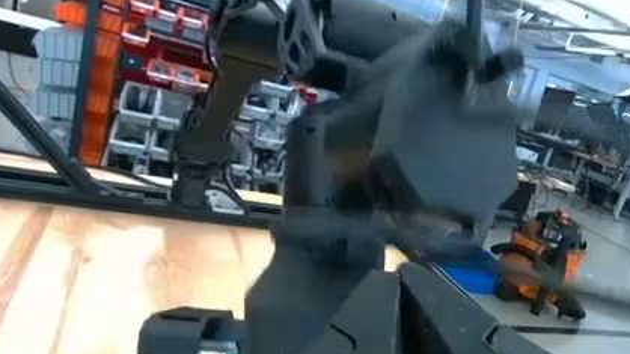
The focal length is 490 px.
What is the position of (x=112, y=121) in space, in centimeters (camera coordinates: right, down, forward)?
(-92.7, -25.3, 232.7)

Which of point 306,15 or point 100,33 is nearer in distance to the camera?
point 306,15

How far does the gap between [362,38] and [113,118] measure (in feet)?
7.384

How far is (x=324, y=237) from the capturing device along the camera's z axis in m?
0.235

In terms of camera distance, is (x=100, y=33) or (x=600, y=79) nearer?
(x=100, y=33)

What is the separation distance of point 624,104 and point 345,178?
587.0 cm

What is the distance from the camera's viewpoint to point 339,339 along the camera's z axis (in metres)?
0.069

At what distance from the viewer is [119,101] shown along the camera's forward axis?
2.188 m

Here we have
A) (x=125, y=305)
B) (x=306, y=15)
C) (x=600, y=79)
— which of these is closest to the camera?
(x=306, y=15)

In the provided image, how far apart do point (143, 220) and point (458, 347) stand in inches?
27.06

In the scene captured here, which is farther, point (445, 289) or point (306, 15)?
point (306, 15)

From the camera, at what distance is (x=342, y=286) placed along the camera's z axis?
23.0 cm

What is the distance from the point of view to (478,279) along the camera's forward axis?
2681 millimetres

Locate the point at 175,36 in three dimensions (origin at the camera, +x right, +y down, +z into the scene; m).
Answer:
(-0.609, -0.615, 2.226)

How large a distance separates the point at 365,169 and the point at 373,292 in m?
0.117

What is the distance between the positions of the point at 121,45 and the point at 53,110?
57.0 cm

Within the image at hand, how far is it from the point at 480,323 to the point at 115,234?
2.085 feet

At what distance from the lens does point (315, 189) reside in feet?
0.792

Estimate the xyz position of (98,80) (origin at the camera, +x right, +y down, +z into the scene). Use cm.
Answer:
(-99.6, -44.3, 235.2)

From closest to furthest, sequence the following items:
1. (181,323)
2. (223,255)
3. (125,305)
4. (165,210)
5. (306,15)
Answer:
(306,15) < (181,323) < (125,305) < (223,255) < (165,210)

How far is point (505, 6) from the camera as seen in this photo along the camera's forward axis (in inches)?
202.94

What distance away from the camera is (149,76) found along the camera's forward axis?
2228 mm

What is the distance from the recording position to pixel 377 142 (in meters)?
0.181
